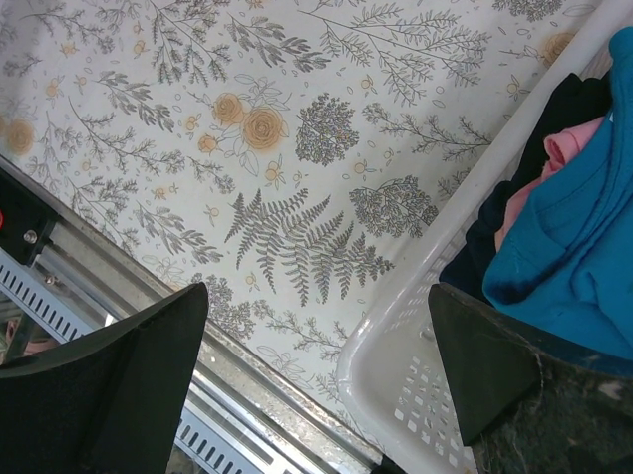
deeper of the spot at pixel (85, 125) and the spot at pixel (516, 199): spot at pixel (85, 125)
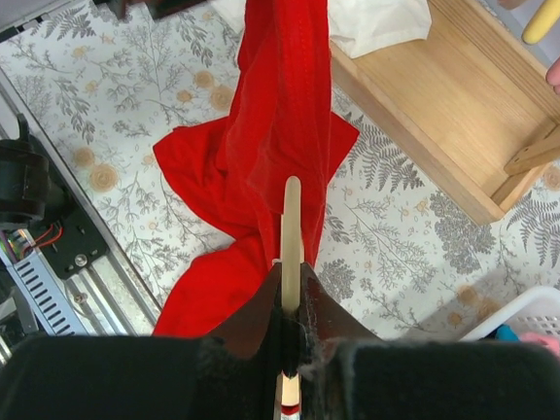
deeper of the spot at pixel (188, 404) and the spot at pixel (348, 139): spot at pixel (348, 139)
